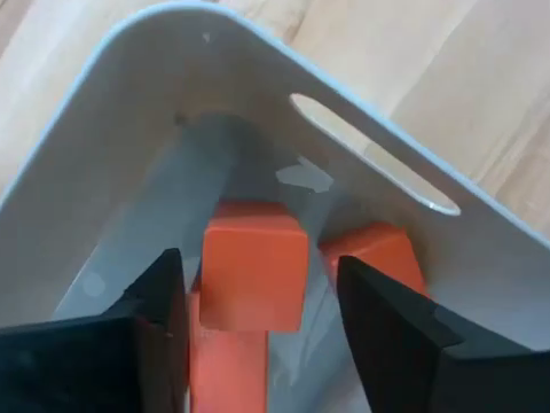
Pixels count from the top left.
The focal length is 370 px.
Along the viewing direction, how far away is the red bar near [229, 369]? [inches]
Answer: About 5.5 inches
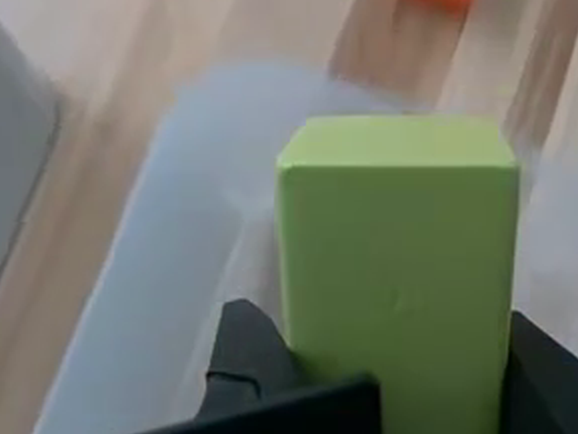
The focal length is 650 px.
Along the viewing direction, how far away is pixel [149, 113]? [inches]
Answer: About 9.9 inches
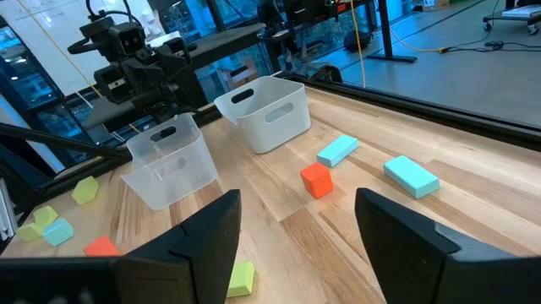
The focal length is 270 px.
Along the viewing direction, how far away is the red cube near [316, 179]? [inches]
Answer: About 13.4 inches
